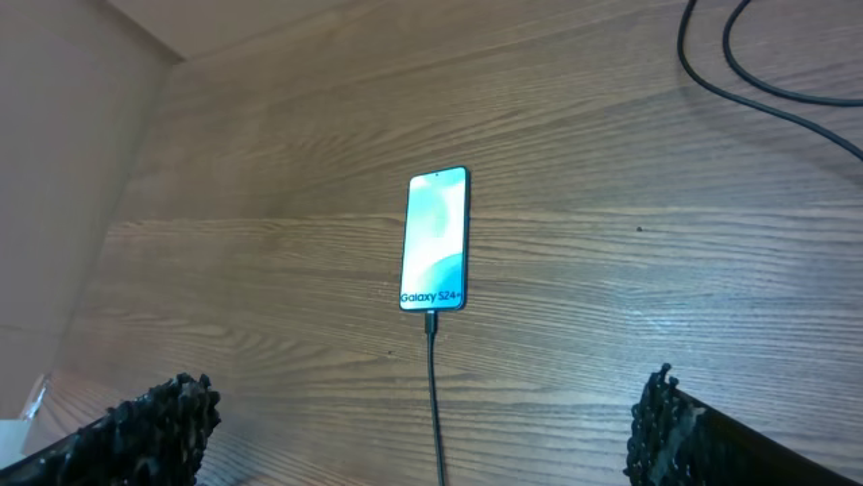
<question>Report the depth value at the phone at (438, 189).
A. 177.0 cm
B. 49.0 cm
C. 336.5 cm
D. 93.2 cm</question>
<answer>B.</answer>
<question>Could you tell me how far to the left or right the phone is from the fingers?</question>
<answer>1.0 cm to the right.</answer>
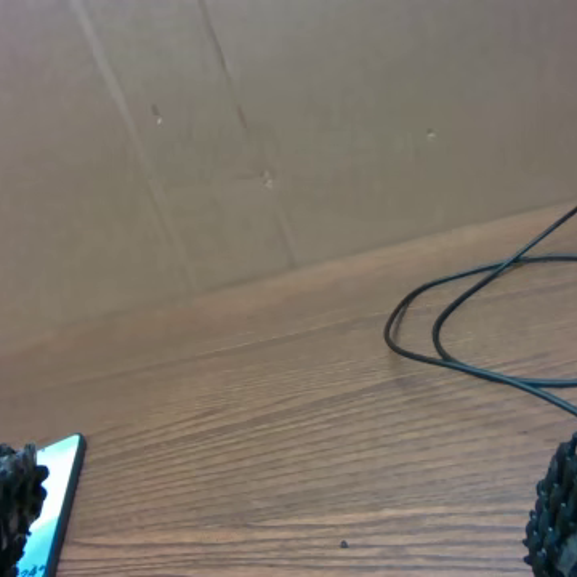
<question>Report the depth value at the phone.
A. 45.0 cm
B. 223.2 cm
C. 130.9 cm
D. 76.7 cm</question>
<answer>A.</answer>
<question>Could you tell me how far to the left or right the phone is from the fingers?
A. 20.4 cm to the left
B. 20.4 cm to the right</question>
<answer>A.</answer>
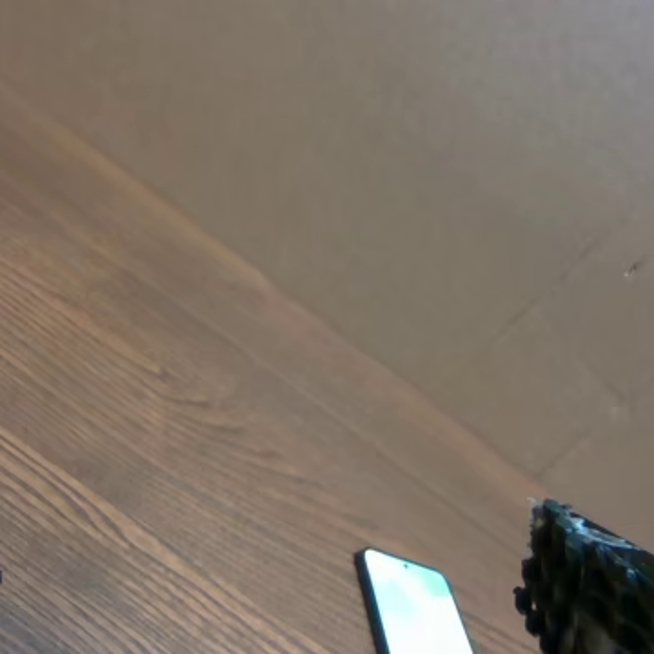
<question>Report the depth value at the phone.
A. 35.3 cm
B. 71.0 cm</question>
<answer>A.</answer>
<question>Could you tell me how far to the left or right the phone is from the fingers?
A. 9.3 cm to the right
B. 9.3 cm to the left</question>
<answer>A.</answer>
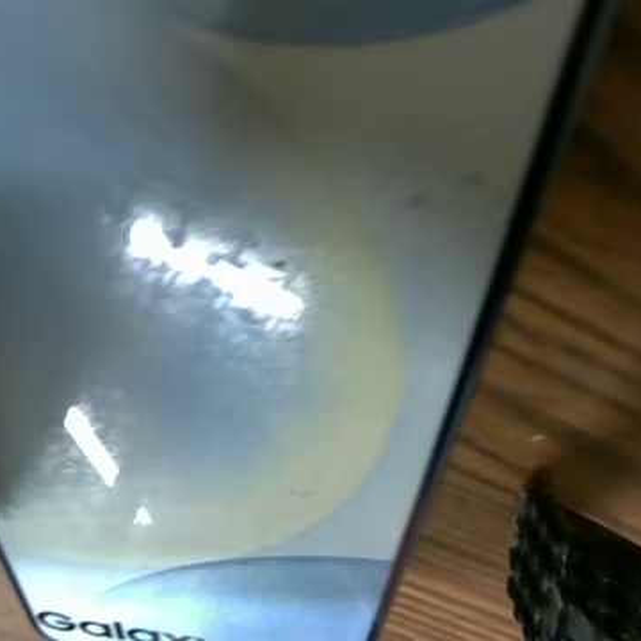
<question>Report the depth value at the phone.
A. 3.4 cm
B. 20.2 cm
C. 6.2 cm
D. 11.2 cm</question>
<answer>C.</answer>
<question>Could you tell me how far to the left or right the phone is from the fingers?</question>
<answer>0.6 cm to the left.</answer>
